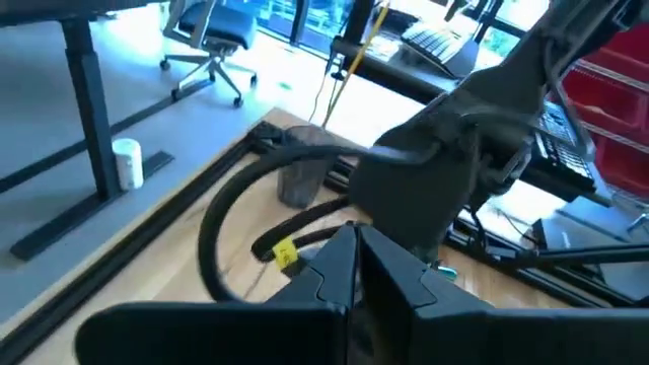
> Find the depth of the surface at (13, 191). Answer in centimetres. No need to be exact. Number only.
135
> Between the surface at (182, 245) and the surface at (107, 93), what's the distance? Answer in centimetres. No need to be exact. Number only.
206
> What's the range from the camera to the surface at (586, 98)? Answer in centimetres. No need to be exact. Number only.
321
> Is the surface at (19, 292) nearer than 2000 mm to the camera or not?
yep
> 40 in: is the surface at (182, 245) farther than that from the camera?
nope
